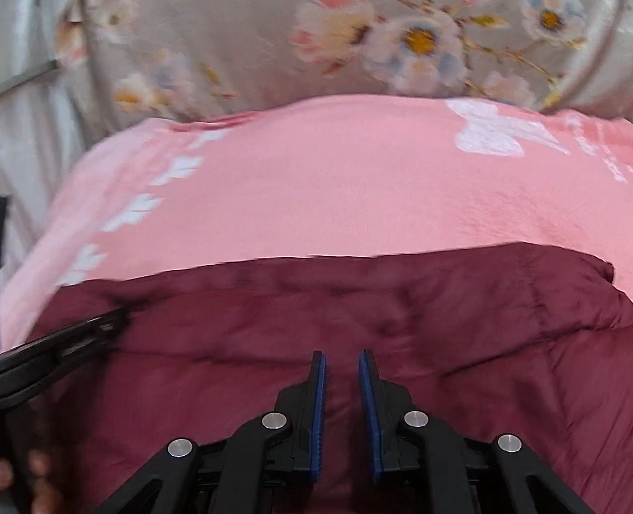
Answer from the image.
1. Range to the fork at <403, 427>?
No fork visible.
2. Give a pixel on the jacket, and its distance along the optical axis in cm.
<486, 339>, 11.4 centimeters
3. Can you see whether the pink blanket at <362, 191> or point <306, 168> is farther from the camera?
Point <306, 168>.
